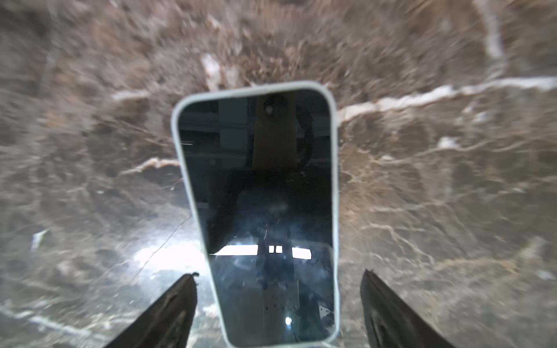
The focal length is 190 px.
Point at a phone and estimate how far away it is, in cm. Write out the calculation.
Position in the image: (256, 137)
Endpoints: (194, 219), (337, 212)
Apparent span = sqrt((337 - 194)^2 + (219 - 212)^2) = 143 px
Real span ≈ 8.1 cm
Depth = focal length * real span / apparent span = 190 * 8.1 / 143 = 10.8 cm
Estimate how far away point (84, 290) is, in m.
0.12
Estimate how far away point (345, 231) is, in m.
0.12
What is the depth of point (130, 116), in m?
0.10
